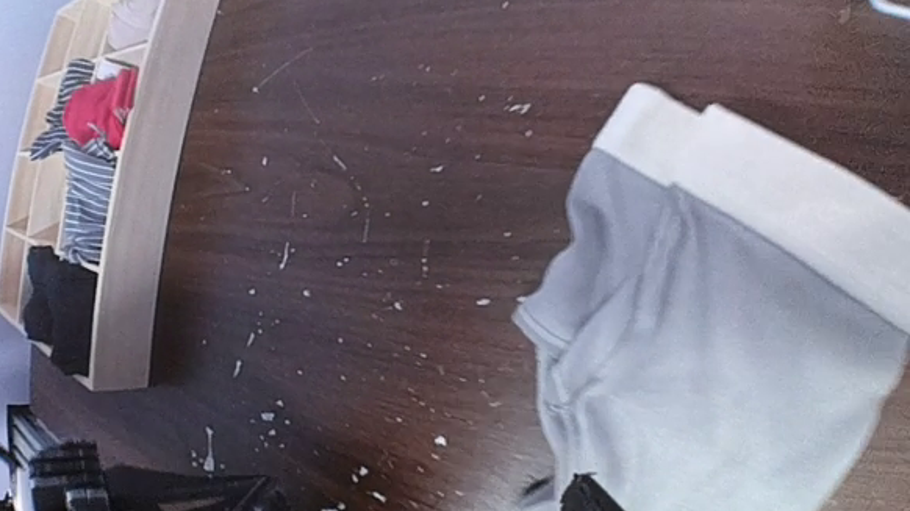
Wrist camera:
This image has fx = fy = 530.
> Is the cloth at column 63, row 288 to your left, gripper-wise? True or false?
True
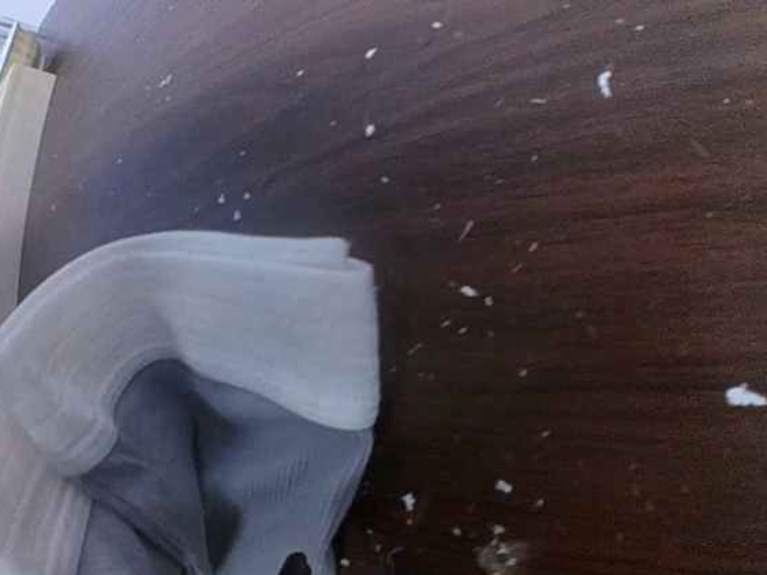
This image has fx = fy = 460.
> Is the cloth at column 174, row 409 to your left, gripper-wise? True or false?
True
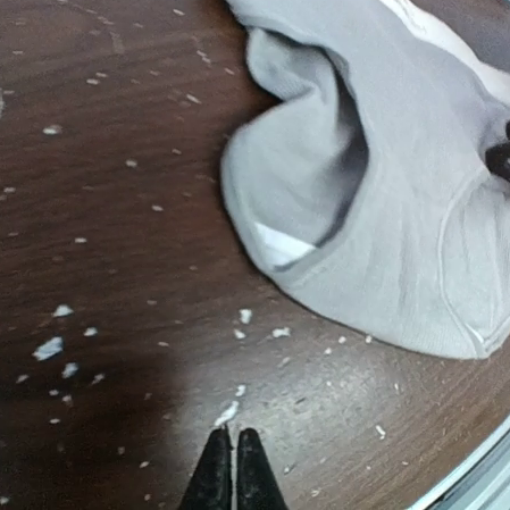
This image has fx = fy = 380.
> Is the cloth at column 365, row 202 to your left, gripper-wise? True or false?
False
